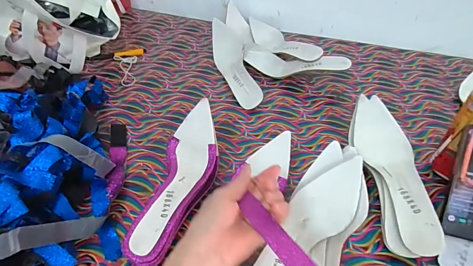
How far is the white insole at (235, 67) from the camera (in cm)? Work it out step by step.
Edges: (214, 18), (251, 109)
True span ≈ 21.6 cm
Span in pixels = √((251 − 214)² + (109 − 18)²) = 98 px
Focal length ≈ 310 px
Depth = focal length × true span ÷ span in pixels = 310 × 21.6 ÷ 98 = 68.3 cm
